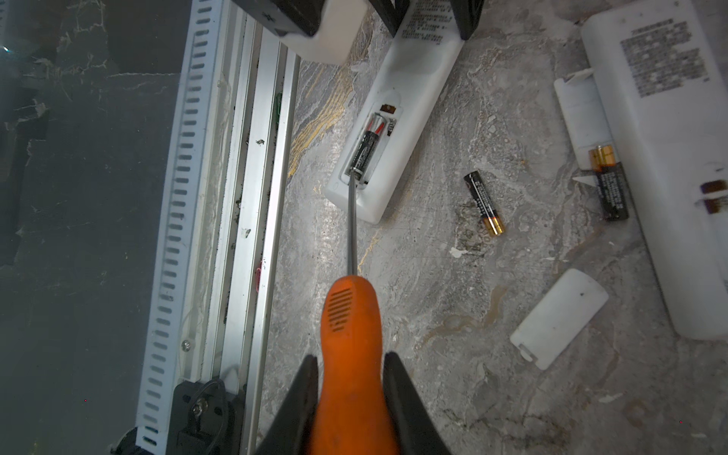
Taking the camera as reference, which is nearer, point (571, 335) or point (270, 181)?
point (571, 335)

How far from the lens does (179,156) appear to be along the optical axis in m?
0.254

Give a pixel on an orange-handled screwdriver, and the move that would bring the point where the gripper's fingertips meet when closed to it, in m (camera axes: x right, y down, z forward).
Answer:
[351,334], offset (0.002, -0.017, -0.011)

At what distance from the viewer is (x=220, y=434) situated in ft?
0.735

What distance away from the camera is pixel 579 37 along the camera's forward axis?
0.169 m

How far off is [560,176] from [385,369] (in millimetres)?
170

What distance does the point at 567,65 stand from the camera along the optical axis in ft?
0.558

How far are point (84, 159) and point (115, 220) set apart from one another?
3.38 inches

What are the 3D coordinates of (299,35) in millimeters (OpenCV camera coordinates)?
(-20, -73, 106)

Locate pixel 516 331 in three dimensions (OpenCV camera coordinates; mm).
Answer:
(108, 64, 161)

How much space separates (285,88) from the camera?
0.752ft

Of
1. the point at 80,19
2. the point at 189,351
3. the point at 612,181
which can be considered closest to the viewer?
the point at 612,181

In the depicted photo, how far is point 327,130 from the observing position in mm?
215

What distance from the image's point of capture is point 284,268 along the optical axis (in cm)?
21.8

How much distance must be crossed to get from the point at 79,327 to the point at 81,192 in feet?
0.464

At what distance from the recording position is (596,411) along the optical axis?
0.510 feet

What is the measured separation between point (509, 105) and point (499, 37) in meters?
0.048

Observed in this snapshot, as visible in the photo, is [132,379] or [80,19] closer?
[132,379]
